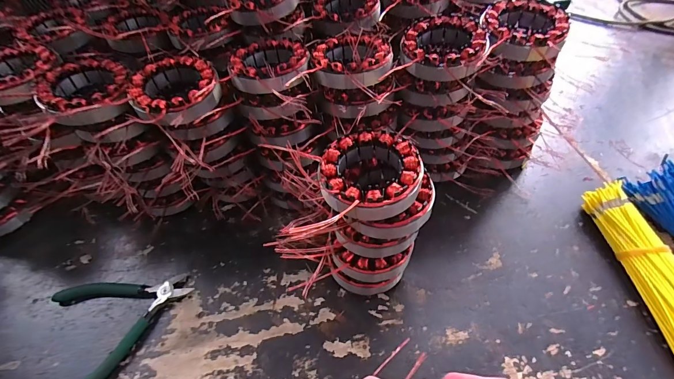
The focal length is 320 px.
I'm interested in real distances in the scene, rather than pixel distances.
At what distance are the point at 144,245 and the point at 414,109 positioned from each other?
383 mm

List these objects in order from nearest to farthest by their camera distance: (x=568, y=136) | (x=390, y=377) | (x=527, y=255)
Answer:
(x=390, y=377) < (x=527, y=255) < (x=568, y=136)

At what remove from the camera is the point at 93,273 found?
39.7 centimetres

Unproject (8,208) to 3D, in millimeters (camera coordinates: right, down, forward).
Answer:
(-432, 25, 424)

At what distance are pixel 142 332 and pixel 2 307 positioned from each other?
0.612ft

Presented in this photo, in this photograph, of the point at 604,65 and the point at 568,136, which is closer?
the point at 568,136

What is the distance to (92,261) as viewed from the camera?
410mm

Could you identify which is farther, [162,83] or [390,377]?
[162,83]

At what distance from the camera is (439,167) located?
0.437 metres

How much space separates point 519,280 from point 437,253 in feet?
0.298

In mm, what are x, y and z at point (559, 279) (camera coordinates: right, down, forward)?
(246, 100, 357)

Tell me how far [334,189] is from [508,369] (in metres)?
0.240

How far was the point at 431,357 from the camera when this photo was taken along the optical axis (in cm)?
31.4

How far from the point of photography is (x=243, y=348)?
1.083 ft

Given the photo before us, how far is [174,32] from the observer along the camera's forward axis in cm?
39.4

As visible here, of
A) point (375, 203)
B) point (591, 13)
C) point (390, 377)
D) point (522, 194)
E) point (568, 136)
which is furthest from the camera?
point (591, 13)

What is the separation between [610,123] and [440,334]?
1.476 feet

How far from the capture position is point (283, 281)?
0.376 metres

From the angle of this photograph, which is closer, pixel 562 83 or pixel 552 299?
pixel 552 299

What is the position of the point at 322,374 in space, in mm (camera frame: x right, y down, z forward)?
(-14, 179, 311)

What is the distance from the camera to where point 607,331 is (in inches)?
12.56

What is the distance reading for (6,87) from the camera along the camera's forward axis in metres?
0.326

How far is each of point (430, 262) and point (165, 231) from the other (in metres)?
0.347
